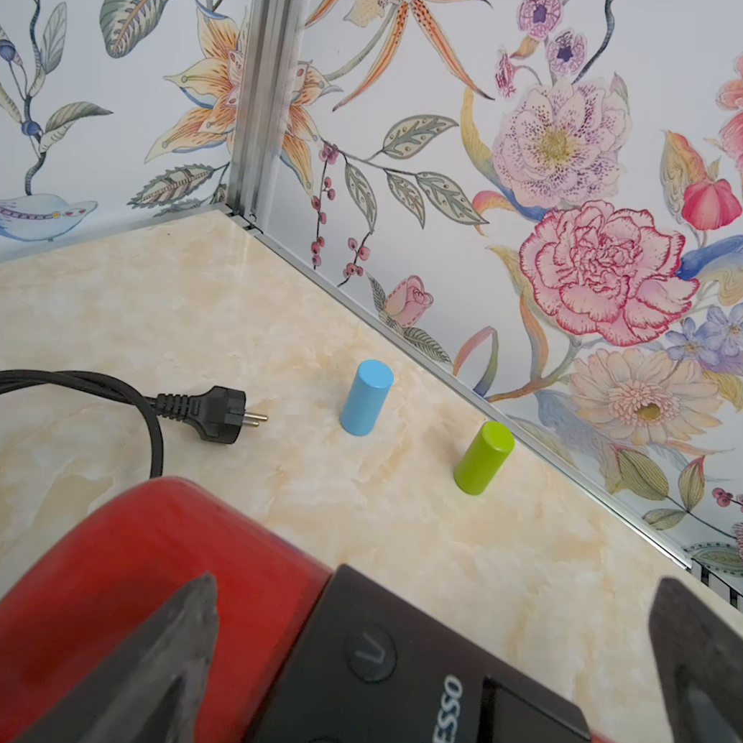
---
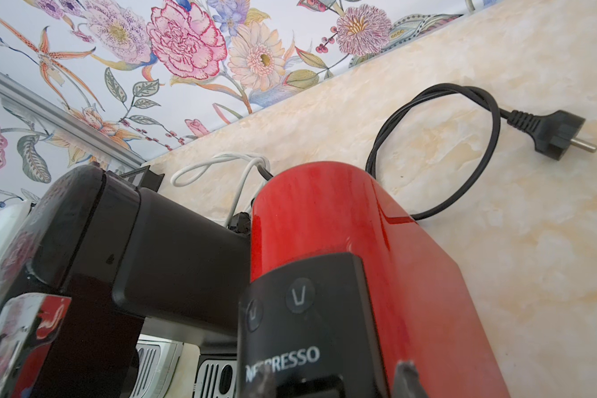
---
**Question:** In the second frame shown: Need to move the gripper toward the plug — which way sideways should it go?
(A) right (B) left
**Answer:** (A)

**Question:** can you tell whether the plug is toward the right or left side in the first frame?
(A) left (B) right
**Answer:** (A)

